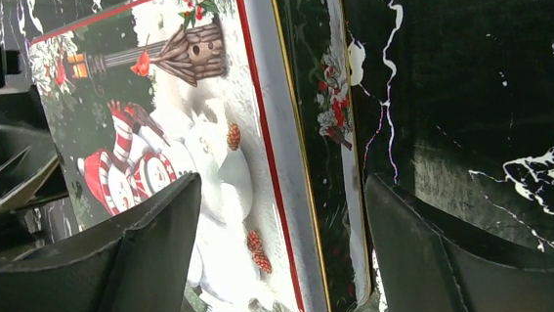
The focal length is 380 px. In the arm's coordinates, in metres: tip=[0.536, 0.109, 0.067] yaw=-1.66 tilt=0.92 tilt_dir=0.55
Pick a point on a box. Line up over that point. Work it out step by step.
Box: pixel (216, 76)
Going straight down, the gripper lands at: (281, 182)
Gap right in the image ≈ -0.020 m
Gap up in the image ≈ 0.040 m
Image right, in the arm's axes = (cos(yaw), sin(yaw)) = (cos(-1.66), sin(-1.66)) = (-0.089, -0.996)
Image up, in the arm's axes = (-sin(yaw), cos(yaw)) = (0.996, -0.089)
Move = gap right × image right + gap up × image up = -0.020 × (-0.089, -0.996) + 0.040 × (0.996, -0.089) = (0.042, 0.016) m
Target = tip + move = (0.536, 0.109) + (0.042, 0.016) = (0.578, 0.125) m
Distance to move = √(0.042² + 0.016²) = 0.045 m
Lined up already (within 0.02 m)? 0.045 ≥ 0.02, so no
